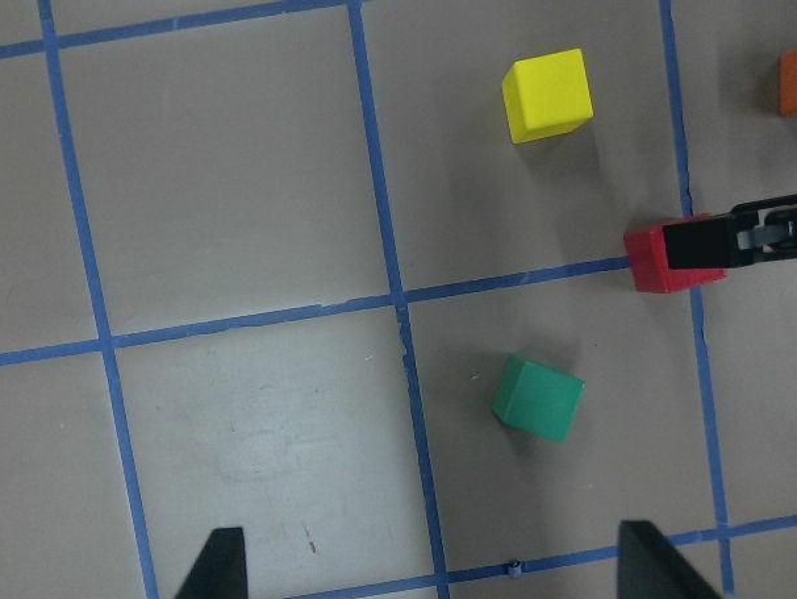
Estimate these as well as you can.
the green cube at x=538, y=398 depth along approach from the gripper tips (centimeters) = 28.5
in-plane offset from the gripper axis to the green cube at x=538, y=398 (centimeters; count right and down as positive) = (10.1, 3.3)
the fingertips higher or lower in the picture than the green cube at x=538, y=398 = lower
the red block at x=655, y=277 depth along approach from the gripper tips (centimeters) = 30.3
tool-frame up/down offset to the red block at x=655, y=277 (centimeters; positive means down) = -5.4
